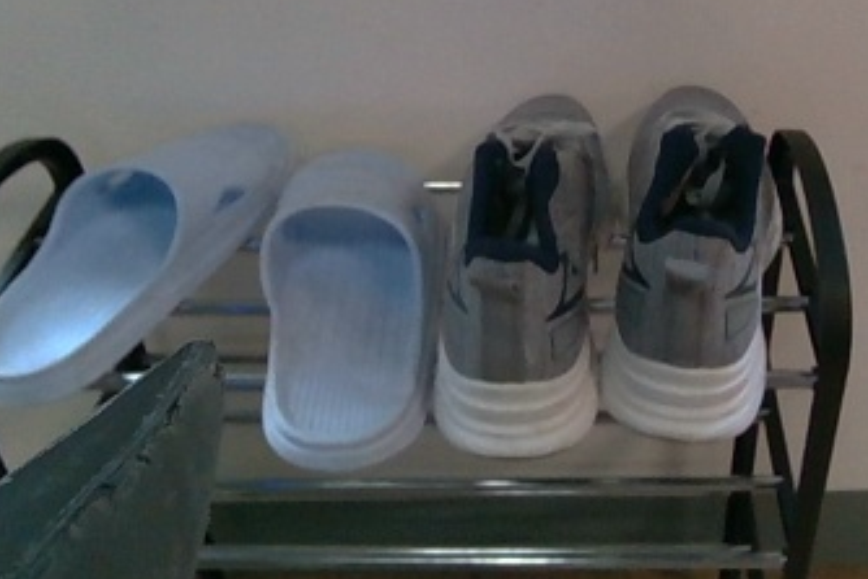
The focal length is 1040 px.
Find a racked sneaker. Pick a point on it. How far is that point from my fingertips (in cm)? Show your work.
Where the fingertips would meet: at (651, 379), depth ≈ 10.0 cm
Racked sneaker: at (687, 344), depth ≈ 49.5 cm
Forward = object depth - fingertip depth = 49.5 - 10.0 = 39.5 cm
Right of the fingertips ≈ 4.8 cm
Down from the fingertips ≈ 7.1 cm
Straight-line distance = sqrt(forward^2 + right^2 + down^2) = sqrt(39.5^2 + 4.8^2 + 7.1^2) = 40.4 cm
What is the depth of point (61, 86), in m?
0.630
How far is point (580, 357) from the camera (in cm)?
51.6
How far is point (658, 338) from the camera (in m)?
0.500
